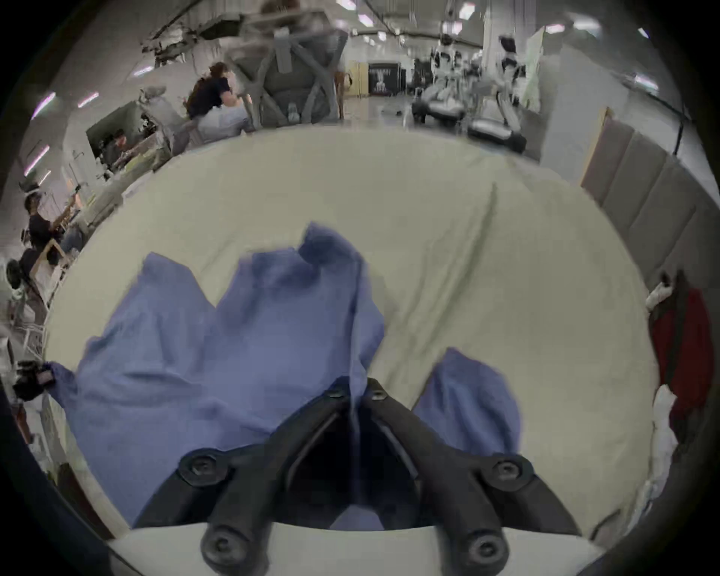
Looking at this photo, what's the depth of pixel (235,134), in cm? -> Pixel (235,134) sits about 111.6 cm away.
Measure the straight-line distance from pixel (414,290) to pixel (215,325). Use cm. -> About 19.1 cm, straight-line.
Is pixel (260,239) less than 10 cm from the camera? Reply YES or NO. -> NO
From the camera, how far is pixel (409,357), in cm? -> About 16.6 cm from the camera.
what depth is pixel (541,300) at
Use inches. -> The depth is 7.6 in.
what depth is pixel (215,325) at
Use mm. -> Looks like 161 mm.
